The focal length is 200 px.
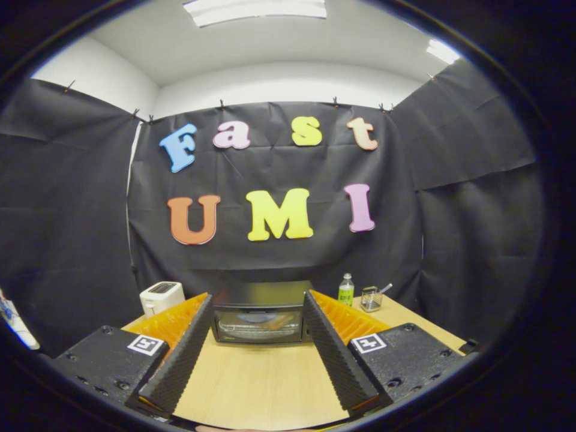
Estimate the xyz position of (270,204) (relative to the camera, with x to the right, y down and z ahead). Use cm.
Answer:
(-8.9, -7.2, 103.9)

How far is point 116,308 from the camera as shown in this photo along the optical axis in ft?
2.037

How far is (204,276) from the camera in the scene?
2.974 ft

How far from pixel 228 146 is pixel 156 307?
1.018m

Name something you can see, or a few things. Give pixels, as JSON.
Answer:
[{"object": "table", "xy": [260, 384]}]

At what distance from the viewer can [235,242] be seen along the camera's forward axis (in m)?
0.967

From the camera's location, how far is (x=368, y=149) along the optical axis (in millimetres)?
1140

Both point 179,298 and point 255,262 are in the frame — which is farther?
point 255,262

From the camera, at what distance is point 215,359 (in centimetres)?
38.3

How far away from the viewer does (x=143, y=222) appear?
877 mm

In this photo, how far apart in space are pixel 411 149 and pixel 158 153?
168.4cm

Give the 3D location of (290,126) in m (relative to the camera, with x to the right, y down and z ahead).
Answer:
(0.032, -0.653, 1.131)

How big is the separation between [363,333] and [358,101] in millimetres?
1673

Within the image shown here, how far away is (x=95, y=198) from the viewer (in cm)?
64.0

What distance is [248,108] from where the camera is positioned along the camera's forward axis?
1.113 meters

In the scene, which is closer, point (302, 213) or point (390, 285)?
point (390, 285)

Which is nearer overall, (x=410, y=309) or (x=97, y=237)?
(x=97, y=237)

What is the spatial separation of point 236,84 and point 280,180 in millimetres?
1038
